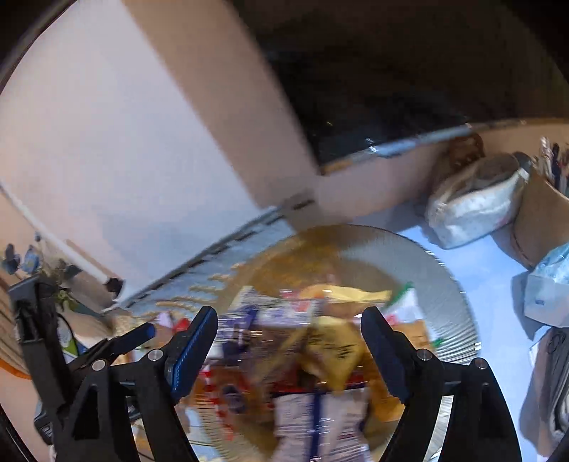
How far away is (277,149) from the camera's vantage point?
0.240 metres

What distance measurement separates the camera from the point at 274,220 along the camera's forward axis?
0.270 meters

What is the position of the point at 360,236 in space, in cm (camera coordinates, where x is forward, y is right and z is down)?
(22.5, 7.9, -1.5)

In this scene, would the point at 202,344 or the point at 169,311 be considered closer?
the point at 202,344

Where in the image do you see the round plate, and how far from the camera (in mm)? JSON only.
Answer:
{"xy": [444, 269], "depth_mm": 155}

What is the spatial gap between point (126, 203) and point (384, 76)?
349 mm

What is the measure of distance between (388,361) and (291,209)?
0.217 meters

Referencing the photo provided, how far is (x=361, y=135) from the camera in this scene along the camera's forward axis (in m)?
0.130

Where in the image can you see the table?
(490, 263)

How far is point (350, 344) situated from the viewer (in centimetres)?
16.6

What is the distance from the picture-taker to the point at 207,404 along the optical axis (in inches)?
6.64

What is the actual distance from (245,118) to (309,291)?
0.685ft

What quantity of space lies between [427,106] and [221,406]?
0.998ft

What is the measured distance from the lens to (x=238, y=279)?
10.25 inches

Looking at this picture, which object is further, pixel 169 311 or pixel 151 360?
pixel 169 311

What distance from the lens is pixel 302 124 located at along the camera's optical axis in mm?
125

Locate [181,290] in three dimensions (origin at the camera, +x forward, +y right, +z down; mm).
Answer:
(312, -163, 63)

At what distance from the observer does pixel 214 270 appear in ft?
0.986

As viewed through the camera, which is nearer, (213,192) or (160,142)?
(160,142)
